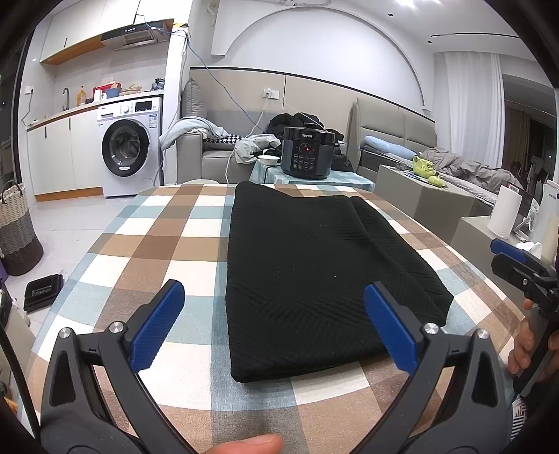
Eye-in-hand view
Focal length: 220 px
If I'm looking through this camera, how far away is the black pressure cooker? 1.09 m.
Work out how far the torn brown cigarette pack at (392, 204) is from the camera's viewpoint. Not in frame.
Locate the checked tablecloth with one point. (157, 244)
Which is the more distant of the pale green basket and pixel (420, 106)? Pale green basket not visible.
